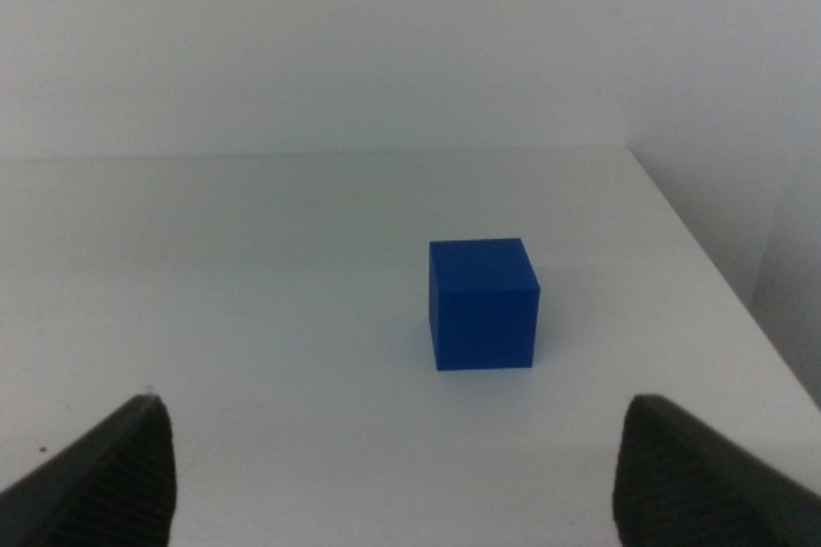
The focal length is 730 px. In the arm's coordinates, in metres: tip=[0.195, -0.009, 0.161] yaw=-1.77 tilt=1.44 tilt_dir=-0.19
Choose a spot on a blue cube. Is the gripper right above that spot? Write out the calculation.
Blue cube: pixel (483, 302)
Spot straight below the gripper: below the image
Error right in the image ≈ 0.050 m
Error up in the image ≈ 0.218 m
Image right, in the arm's axes = (cos(yaw), sin(yaw)) = (cos(-1.77), sin(-1.77)) = (-0.198, -0.980)
Image up, in the arm's axes = (-sin(yaw), cos(yaw)) = (0.980, -0.198)
Move = error right * image right + error up * image up = 0.050 * (-0.198, -0.980) + 0.218 * (0.980, -0.198) = (0.204, -0.092) m
Goal = tip + move = (0.195, -0.009) + (0.204, -0.092) = (0.399, -0.101) m
Distance to move = sqrt(0.204^2 + (-0.092)^2) = 0.224 m
Lined up (within 0.02 m)? 0.224 >= 0.02, so no
